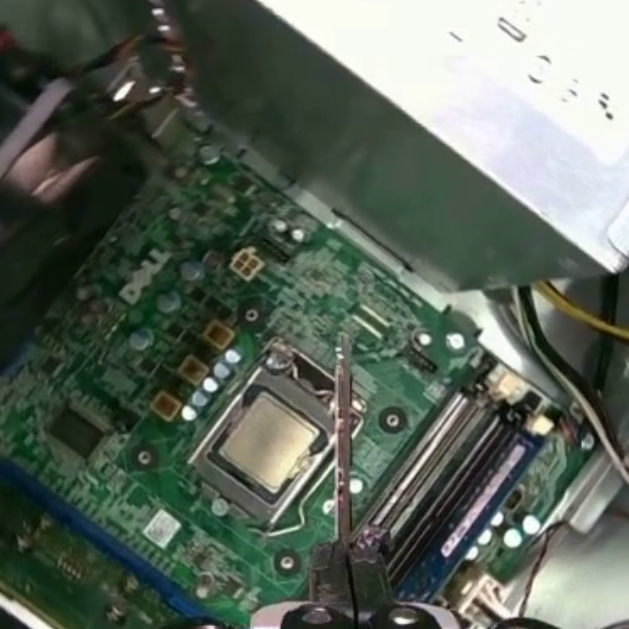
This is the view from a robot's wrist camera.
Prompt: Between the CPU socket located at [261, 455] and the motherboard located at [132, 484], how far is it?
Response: 5.6 centimeters

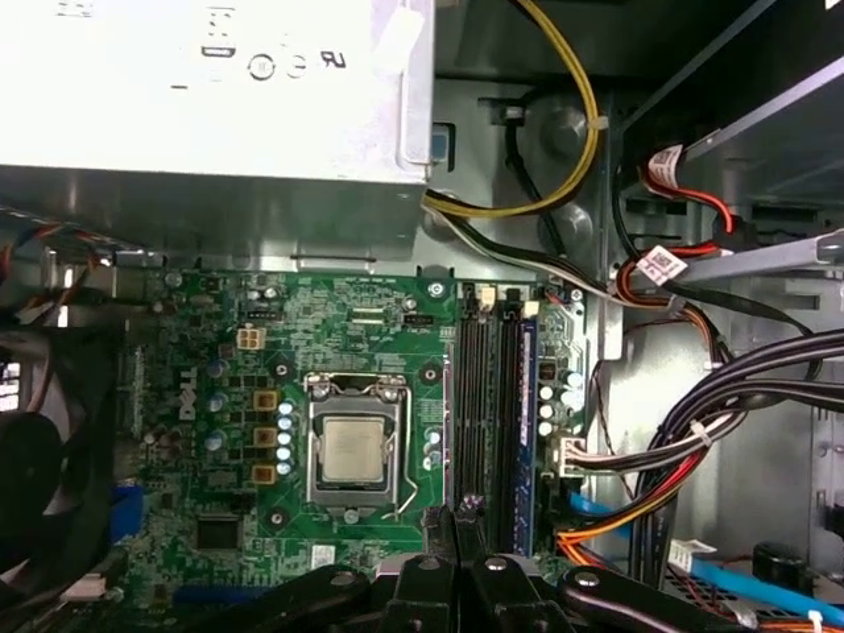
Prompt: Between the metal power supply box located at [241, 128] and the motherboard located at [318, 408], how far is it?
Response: 16.2 centimeters

